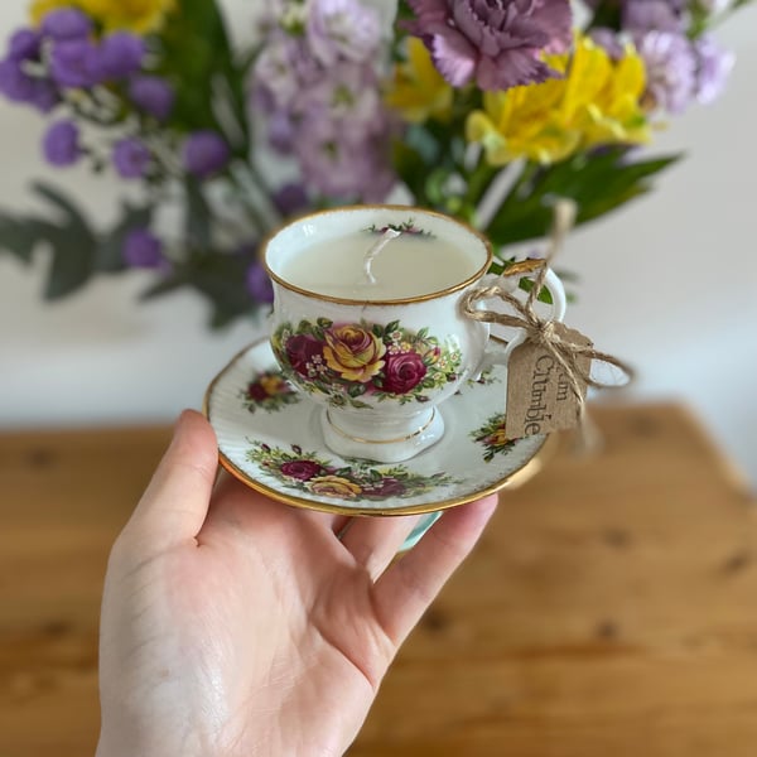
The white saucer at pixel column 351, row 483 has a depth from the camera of 0.423 meters.
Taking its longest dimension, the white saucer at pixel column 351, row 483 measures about 0.107 meters.
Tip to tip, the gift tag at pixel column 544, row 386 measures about 0.039 meters.
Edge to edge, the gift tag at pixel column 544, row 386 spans 0.026 meters.
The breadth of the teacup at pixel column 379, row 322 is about 0.082 meters.
